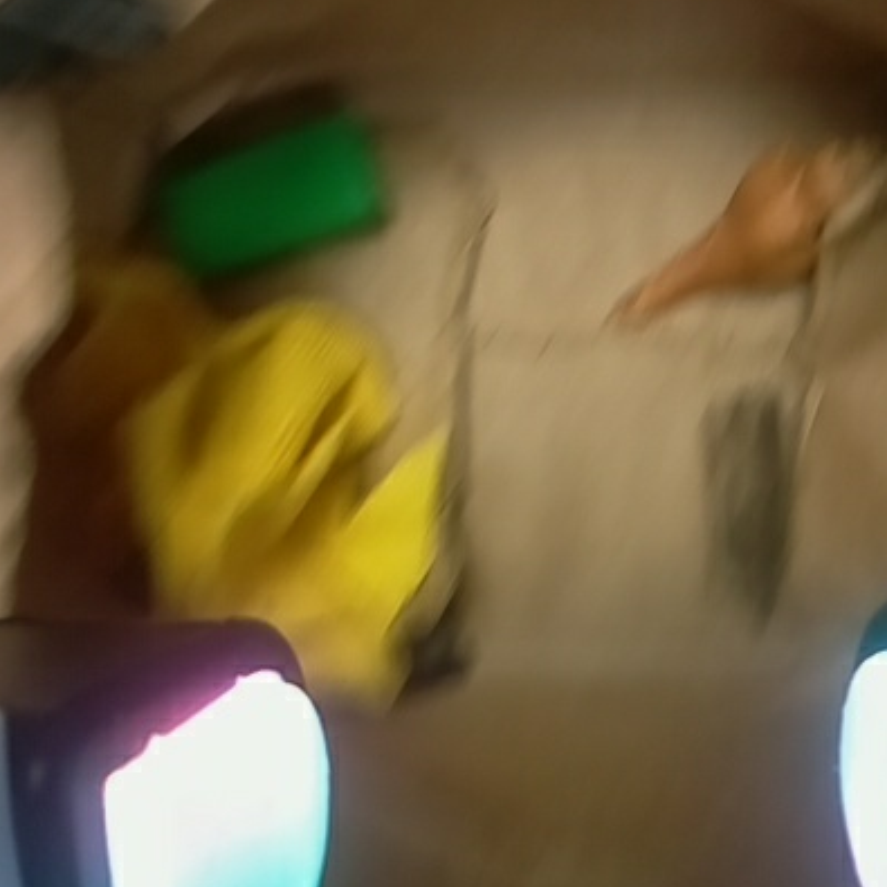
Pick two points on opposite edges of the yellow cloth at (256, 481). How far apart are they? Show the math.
Physical span: about 7.9 cm
Endpoints: (128, 451), (436, 525)
Span in the image = sqrt((436 - 128)^2 + (525 - 451)^2) = 317 px
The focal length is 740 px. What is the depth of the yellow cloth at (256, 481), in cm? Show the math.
Distance from the camera = focal length * physical span / span in the image = 740 * 7.9 / 317 = 18.4 cm
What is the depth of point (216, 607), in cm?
17.5
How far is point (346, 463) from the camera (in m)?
0.218
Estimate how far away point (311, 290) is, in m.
0.229
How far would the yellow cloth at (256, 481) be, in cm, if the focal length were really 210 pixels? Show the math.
Distance from the camera = focal length * physical span / span in the image = 210 * 7.9 / 317 = 5.2 cm
